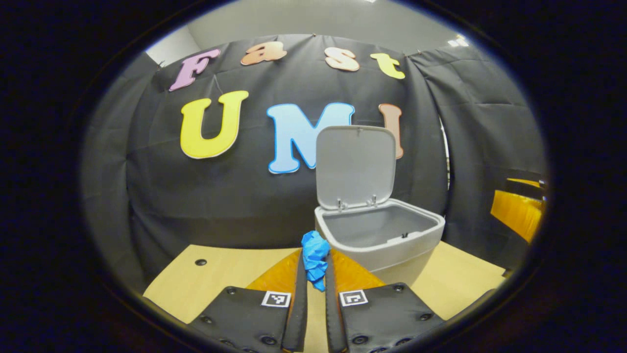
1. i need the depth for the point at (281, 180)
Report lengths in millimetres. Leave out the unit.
644
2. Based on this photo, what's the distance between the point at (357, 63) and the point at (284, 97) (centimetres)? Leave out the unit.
54.0
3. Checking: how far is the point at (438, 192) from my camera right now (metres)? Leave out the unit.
0.733
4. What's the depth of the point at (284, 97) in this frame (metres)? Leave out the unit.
0.630
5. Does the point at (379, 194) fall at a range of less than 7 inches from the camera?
no
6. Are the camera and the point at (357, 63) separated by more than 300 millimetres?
yes
